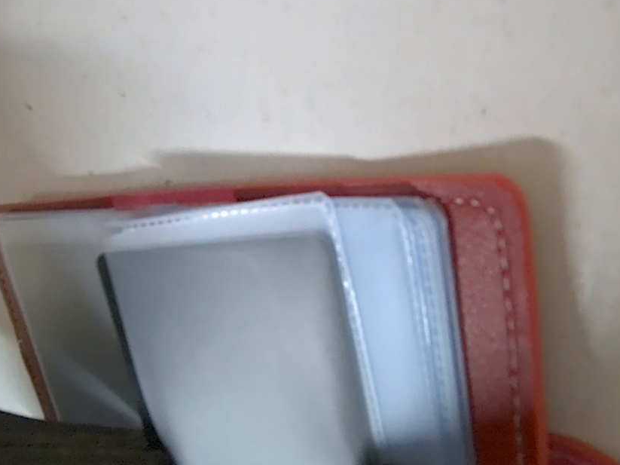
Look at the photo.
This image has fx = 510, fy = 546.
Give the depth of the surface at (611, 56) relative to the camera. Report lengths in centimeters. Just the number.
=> 5.7
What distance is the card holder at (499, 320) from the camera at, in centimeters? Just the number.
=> 7.3
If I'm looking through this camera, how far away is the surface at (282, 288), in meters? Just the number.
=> 0.093
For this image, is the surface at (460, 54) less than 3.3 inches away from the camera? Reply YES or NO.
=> YES.
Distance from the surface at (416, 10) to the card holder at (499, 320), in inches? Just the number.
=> 1.7
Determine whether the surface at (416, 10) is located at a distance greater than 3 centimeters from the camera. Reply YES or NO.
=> YES.
